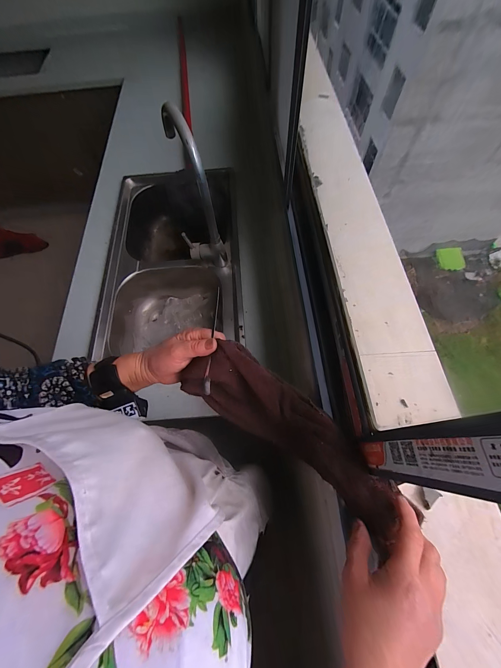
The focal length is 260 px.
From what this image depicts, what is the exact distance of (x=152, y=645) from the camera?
0.143 meters

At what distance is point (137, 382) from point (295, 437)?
25.1 cm

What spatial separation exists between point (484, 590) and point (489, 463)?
311 mm

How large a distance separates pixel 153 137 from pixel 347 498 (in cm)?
113.3

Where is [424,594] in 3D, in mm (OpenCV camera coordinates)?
(157, 236, 236)

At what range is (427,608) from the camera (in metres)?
0.232

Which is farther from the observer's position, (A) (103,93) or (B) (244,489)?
(A) (103,93)

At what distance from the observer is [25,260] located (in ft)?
6.293

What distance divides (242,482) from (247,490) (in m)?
0.015

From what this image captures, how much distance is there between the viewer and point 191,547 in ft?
0.589

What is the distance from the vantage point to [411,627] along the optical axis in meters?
0.224

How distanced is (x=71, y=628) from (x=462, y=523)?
0.435m

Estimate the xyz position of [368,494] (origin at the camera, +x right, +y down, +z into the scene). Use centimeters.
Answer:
(14.5, 19.8, 32.1)

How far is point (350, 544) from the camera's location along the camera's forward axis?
29.3cm

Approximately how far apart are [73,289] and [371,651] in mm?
852

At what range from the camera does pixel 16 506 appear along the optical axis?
15.1 centimetres

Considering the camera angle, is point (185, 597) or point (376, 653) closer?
point (185, 597)

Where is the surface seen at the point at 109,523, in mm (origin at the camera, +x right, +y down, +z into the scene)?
(-89, 120, 164)

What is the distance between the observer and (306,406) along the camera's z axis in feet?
1.302

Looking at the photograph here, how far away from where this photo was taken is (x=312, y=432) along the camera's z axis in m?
0.375

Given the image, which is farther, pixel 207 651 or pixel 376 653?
pixel 376 653

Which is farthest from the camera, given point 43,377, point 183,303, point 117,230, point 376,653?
point 117,230

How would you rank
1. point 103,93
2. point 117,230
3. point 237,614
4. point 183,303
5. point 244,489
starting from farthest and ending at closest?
1. point 103,93
2. point 117,230
3. point 183,303
4. point 244,489
5. point 237,614
